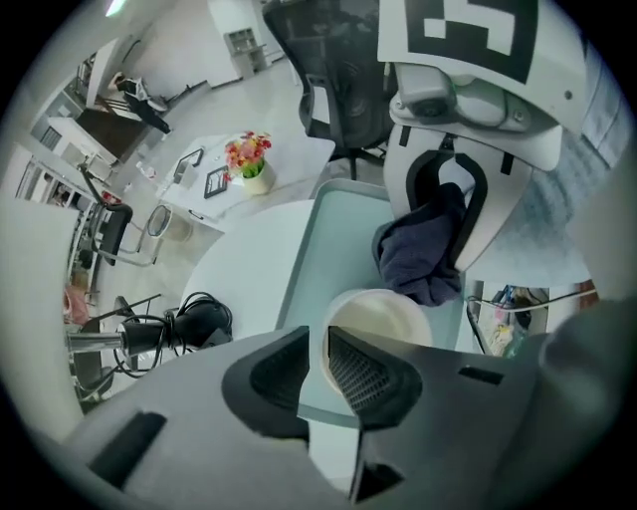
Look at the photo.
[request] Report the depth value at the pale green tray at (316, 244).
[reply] In this image, the depth of the pale green tray at (316, 244) is roughly 21.0 cm.
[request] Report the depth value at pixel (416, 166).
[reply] In this image, the depth of pixel (416, 166) is roughly 8.5 cm.
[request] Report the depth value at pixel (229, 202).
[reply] In this image, the depth of pixel (229, 202) is roughly 52.7 cm.
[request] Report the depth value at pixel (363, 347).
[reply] In this image, the depth of pixel (363, 347) is roughly 7.2 cm.
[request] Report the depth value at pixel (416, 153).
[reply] In this image, the depth of pixel (416, 153) is roughly 8.0 cm.
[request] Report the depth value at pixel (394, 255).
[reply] In this image, the depth of pixel (394, 255) is roughly 10.6 cm.
